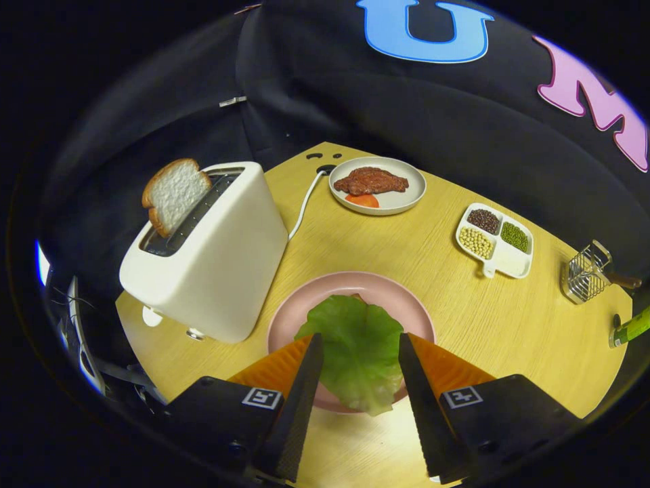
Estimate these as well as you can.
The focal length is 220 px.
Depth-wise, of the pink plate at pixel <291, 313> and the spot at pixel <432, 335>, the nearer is the spot at pixel <432, 335>.
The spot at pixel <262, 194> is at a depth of 26.4 cm.
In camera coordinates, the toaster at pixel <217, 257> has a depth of 20.2 cm.
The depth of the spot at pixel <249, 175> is 23.8 cm.
